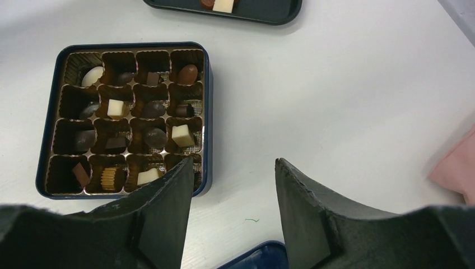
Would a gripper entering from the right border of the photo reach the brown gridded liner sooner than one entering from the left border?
no
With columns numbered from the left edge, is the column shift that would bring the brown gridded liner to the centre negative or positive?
positive
